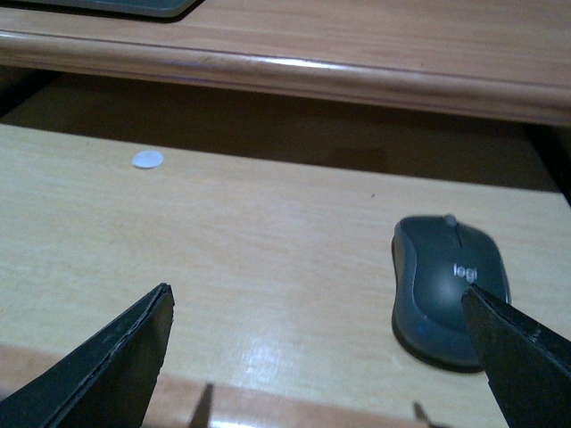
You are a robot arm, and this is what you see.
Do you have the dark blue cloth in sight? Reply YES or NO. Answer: NO
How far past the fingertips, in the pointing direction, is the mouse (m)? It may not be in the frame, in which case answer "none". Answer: 0.057
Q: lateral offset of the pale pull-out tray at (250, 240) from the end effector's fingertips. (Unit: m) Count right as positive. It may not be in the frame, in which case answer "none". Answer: -0.032
